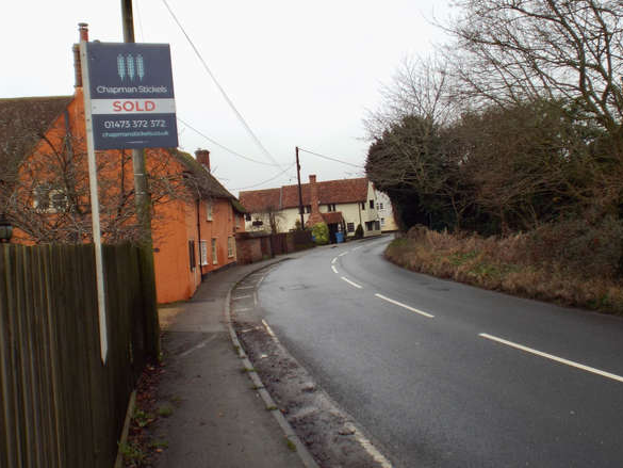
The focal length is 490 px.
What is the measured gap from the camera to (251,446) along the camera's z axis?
4.93m

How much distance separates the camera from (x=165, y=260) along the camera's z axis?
1924 centimetres

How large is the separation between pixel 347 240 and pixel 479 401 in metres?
57.3

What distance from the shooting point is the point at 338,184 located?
7337cm

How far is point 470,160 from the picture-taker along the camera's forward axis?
897 inches

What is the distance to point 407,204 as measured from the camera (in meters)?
28.2

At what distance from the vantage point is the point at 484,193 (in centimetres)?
1748

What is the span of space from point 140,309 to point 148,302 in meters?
0.41

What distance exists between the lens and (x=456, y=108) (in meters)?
16.2

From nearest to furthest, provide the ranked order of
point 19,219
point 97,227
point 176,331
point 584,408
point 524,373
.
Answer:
1. point 97,227
2. point 584,408
3. point 524,373
4. point 19,219
5. point 176,331

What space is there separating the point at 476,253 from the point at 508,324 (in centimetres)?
937

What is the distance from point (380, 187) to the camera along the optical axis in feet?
93.5

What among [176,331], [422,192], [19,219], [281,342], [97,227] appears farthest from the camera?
[422,192]

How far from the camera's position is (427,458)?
4389 mm

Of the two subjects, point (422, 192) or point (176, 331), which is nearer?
point (176, 331)

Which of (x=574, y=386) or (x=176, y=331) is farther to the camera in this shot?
(x=176, y=331)

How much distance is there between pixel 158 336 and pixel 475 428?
5.80 meters

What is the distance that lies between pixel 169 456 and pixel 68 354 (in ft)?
7.22

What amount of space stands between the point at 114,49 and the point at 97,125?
3.24 ft

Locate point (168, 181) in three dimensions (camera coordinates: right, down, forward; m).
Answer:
(-3.24, -1.18, 11.10)

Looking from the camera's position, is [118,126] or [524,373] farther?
[524,373]

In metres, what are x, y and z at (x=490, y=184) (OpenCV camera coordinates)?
(5.95, -1.63, 16.24)

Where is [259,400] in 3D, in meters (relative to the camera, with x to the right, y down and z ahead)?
(-0.67, 2.15, 6.33)
